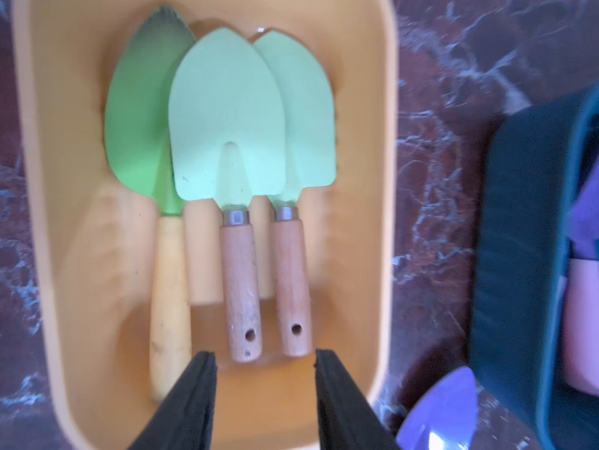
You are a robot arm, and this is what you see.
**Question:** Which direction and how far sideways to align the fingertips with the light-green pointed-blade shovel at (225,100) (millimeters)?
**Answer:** left 24

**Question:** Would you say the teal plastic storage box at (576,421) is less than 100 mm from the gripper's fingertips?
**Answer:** nope

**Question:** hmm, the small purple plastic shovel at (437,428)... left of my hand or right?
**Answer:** right

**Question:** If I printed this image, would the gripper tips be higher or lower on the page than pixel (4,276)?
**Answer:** lower

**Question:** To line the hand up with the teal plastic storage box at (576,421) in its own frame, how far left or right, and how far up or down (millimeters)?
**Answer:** right 247 / down 142

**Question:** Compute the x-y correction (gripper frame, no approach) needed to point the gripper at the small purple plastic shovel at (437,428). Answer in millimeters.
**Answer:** right 148 / down 166

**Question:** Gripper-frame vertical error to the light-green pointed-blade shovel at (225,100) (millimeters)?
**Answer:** up 73

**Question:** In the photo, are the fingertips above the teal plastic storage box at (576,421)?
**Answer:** yep

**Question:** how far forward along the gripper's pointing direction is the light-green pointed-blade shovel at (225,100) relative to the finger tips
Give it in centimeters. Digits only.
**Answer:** 11.0

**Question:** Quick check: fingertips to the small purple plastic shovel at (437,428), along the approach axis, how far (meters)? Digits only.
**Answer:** 0.062

